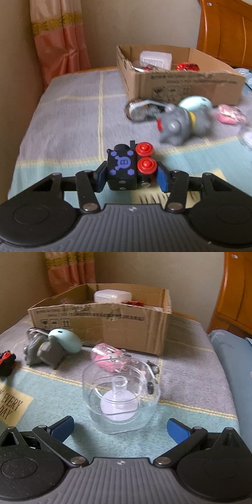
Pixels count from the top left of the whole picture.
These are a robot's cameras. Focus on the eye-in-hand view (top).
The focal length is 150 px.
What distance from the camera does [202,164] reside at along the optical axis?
16.0cm

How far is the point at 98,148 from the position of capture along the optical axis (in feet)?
0.604

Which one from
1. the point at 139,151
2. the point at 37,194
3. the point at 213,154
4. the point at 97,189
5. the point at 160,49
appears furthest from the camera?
the point at 160,49

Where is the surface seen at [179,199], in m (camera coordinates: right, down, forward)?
(0.026, 0.037, 0.061)

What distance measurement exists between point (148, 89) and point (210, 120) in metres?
0.128

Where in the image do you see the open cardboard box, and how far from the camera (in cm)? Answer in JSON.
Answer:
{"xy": [183, 85], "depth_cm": 20.4}

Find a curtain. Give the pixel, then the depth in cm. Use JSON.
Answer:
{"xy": [61, 38], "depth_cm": 46.7}

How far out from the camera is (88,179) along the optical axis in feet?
0.282

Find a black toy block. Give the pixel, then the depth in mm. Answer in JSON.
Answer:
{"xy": [129, 167], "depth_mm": 123}

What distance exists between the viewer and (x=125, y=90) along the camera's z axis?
27.0cm

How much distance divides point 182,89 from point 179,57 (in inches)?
10.72

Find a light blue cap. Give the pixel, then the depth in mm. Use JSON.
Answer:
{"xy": [196, 102], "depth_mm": 183}

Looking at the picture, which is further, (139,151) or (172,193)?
(139,151)

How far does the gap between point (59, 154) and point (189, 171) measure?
0.164 meters

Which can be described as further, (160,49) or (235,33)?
(235,33)

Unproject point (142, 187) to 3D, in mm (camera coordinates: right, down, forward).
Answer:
(17, 65, 144)

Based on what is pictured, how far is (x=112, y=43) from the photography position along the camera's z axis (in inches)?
30.90

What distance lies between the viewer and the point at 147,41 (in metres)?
0.797

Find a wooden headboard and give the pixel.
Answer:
(241,33)

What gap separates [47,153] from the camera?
0.560 ft

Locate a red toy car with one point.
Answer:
(187, 67)

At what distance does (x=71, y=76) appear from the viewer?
36.1 cm

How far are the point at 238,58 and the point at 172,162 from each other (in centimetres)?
100.6
